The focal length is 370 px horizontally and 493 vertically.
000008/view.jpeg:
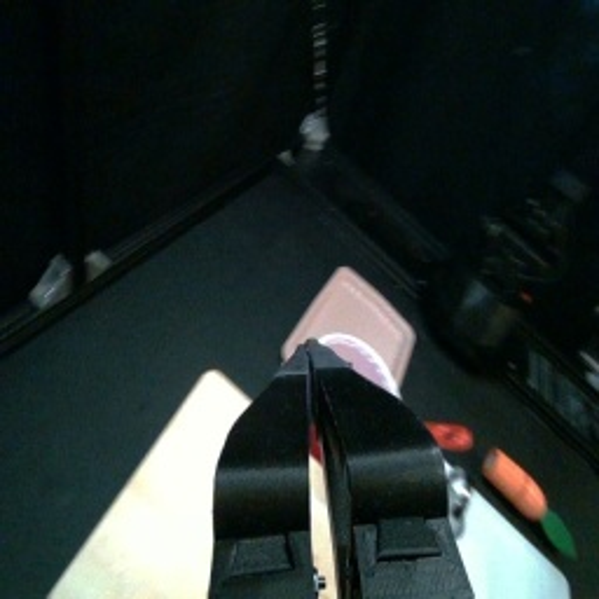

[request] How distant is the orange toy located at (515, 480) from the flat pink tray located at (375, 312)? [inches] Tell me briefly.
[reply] Around 10.1 inches.
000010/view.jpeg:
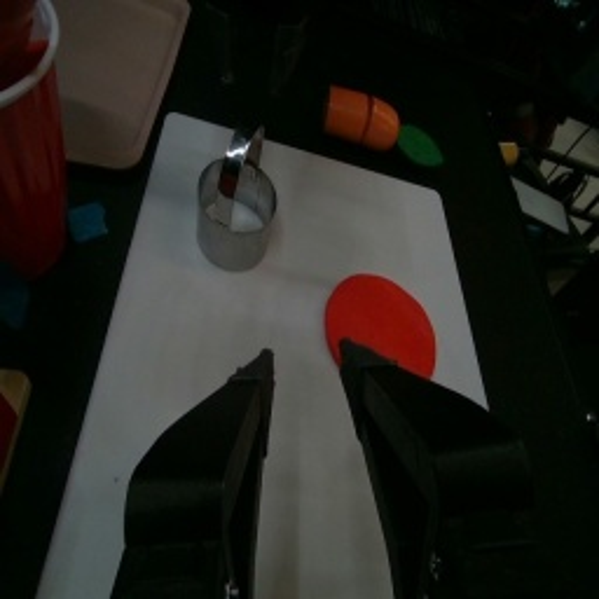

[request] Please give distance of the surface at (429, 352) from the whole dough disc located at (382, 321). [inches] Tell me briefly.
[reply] Straight line: 1.6 inches.
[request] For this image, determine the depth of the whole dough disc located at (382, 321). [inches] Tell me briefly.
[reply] Approximately 11.4 inches.
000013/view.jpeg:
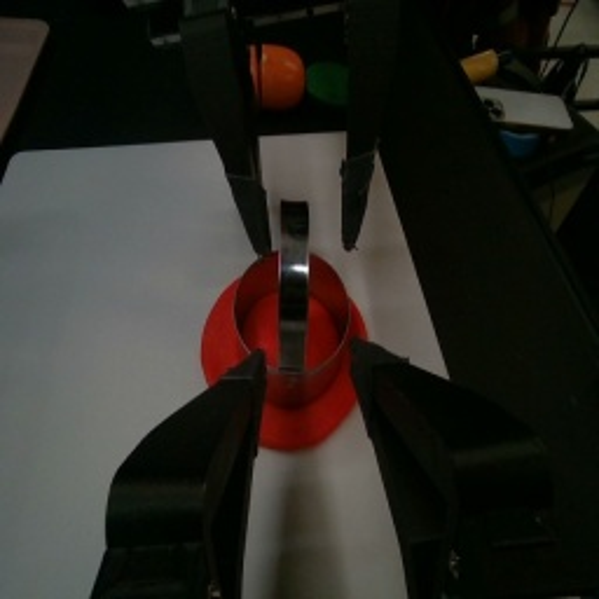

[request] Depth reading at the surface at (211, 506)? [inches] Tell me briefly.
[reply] Approximately 2.9 inches.
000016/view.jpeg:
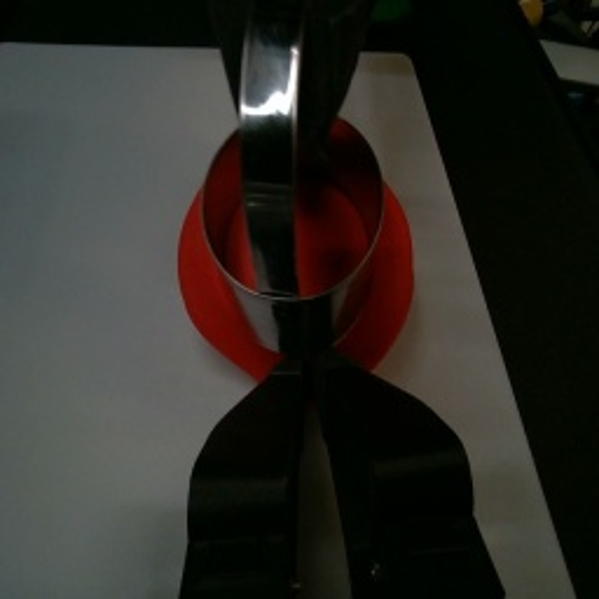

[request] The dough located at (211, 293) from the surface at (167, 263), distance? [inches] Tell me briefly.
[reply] About 2.5 inches apart.
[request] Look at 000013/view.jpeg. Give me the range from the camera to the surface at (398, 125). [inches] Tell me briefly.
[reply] Roughly 12.8 inches from the viewpoint.
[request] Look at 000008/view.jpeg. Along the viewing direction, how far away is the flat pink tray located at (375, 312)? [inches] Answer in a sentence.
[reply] That's 23.1 inches.
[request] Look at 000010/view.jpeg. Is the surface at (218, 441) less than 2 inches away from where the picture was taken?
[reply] No
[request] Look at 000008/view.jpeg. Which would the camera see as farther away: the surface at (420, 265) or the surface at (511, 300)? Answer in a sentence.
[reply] The surface at (420, 265) lies farther out.
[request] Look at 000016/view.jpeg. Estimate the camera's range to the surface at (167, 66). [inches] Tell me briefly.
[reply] Around 10.1 inches.
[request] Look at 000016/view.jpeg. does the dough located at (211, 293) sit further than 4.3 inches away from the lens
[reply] Yes
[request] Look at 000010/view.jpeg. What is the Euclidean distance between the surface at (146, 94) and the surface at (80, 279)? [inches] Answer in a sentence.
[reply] It comes to 6.3 inches.
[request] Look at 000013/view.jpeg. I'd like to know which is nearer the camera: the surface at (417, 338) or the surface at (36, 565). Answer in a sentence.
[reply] The surface at (36, 565) is closer.
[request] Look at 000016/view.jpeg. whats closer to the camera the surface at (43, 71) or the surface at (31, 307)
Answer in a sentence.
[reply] That would be the surface at (31, 307).
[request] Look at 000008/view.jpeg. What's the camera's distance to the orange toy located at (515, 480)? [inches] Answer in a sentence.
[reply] It's 18.8 inches away.
